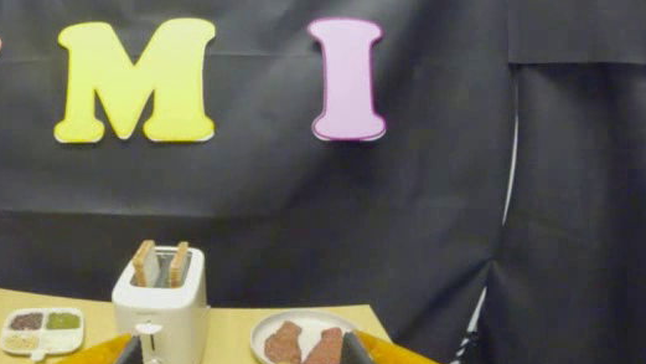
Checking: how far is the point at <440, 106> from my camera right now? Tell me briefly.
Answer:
From the viewpoint of this photo, the point at <440, 106> is 36.2 inches away.
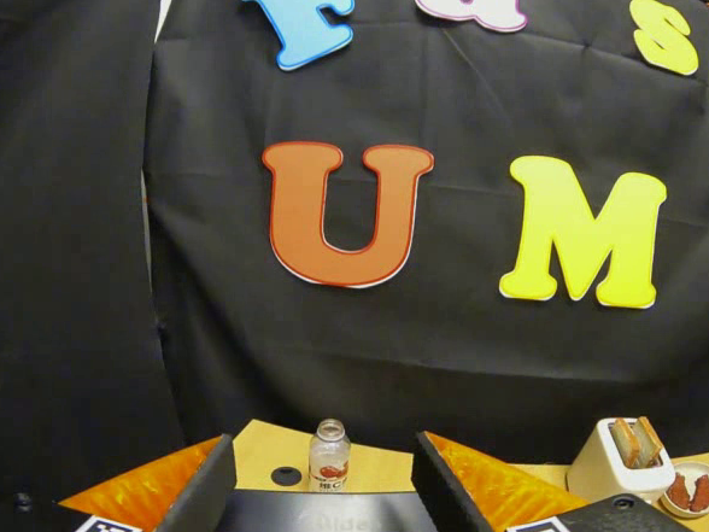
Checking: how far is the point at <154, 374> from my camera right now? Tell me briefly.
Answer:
From the viewpoint of this photo, the point at <154, 374> is 30.6 inches away.
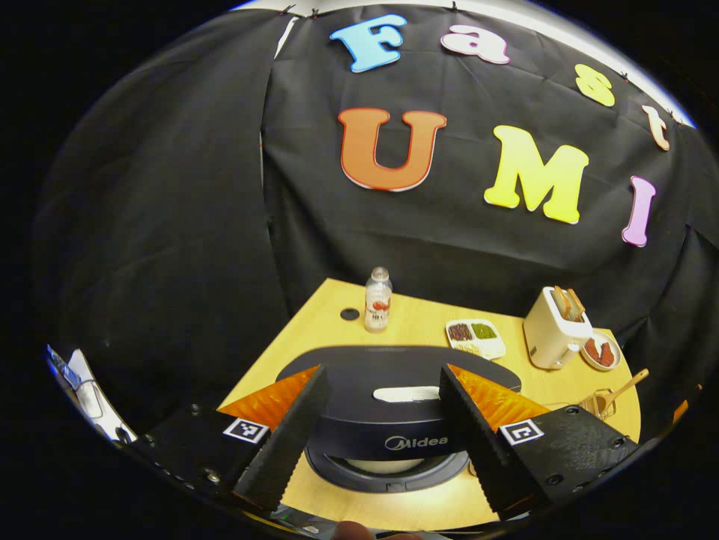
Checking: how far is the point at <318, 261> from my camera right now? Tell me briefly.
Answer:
From the viewpoint of this photo, the point at <318, 261> is 33.5 inches away.
